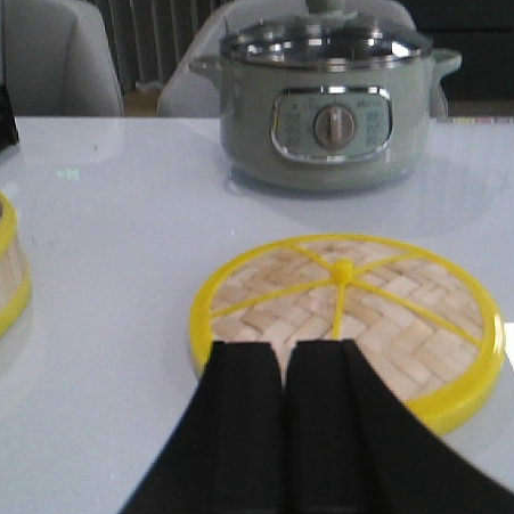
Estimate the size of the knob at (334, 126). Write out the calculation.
True span ≈ 4.2 cm
Edges: (329, 105), (340, 147)
Span in the image = √((340 - 329)² + (147 - 105)²) = 43 px
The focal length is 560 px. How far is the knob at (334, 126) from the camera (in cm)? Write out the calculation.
Distance from the camera = focal length × true span / span in the image = 560 × 4.2 / 43 = 54.7 cm
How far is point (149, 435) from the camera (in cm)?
32.9
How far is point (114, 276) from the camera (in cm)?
48.3
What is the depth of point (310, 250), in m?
0.455
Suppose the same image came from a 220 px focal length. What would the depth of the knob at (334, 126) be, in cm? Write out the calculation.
Distance from the camera = focal length × true span / span in the image = 220 × 4.2 / 43 = 21.5 cm
